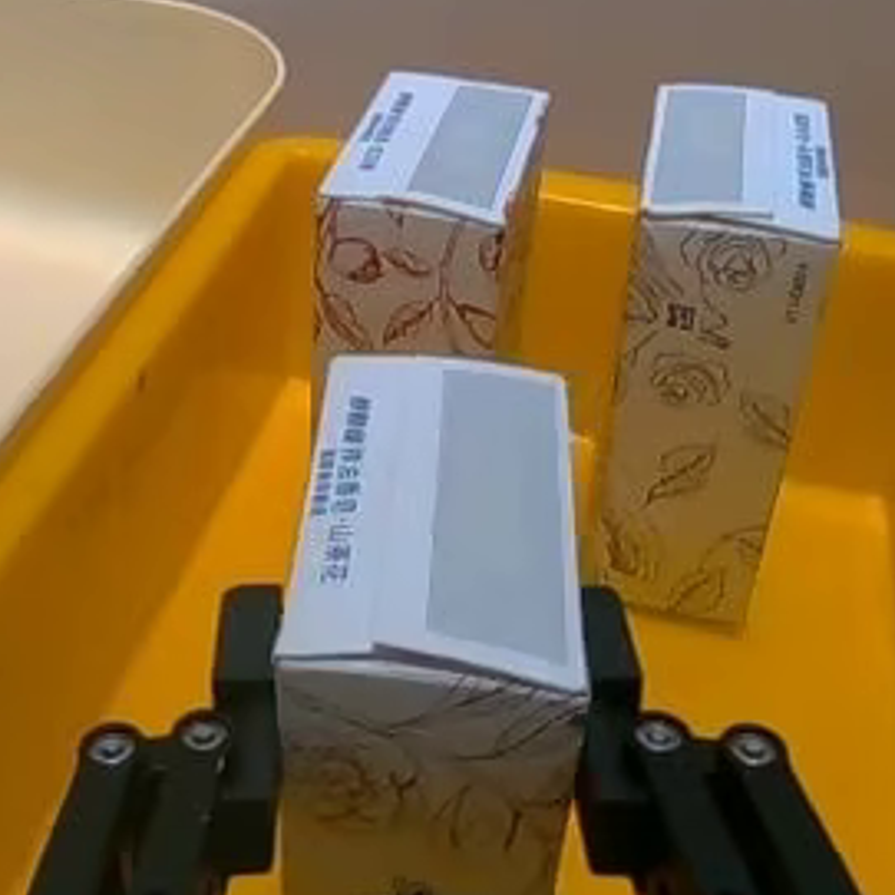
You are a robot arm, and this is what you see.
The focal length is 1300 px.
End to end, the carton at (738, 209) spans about 0.11 metres.
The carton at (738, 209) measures 0.03 metres across.
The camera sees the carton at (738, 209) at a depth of 0.23 metres.
